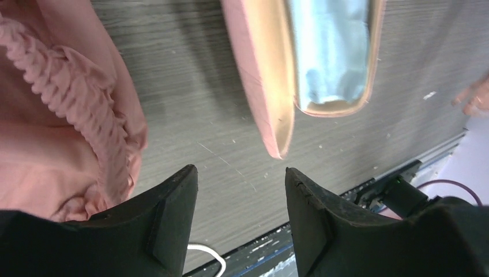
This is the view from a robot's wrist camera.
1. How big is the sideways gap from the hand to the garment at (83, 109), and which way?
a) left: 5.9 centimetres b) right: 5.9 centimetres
a
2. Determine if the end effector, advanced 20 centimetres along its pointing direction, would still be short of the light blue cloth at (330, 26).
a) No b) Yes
a
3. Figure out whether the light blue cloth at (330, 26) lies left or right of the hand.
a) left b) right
b
